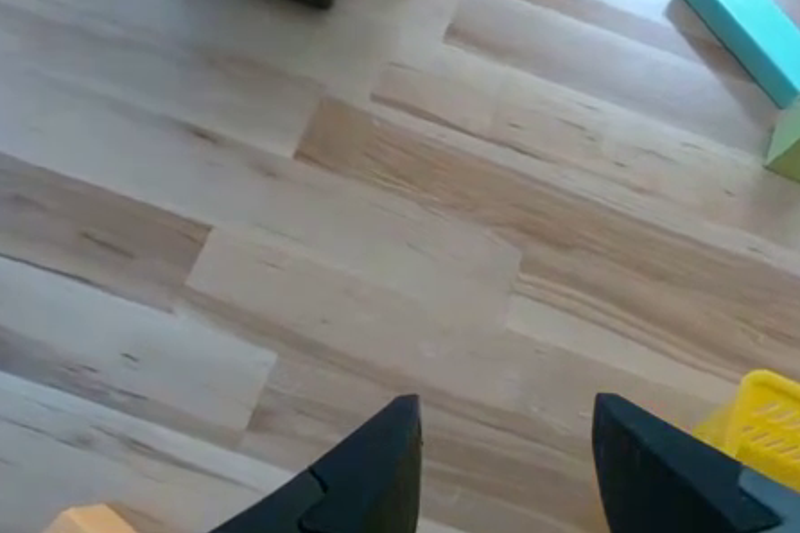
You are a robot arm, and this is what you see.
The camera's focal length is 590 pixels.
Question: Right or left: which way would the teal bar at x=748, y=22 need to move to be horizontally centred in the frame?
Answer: left

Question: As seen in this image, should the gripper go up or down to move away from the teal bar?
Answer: down

